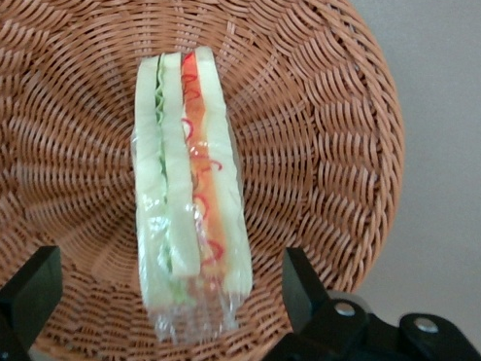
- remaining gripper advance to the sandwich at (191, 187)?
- 21 millimeters
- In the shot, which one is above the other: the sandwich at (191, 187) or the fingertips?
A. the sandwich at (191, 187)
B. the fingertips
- A
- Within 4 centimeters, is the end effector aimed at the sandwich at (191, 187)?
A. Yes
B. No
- A
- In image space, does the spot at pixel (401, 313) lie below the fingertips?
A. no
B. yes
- B
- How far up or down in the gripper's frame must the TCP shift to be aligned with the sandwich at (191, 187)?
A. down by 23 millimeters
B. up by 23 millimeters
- B
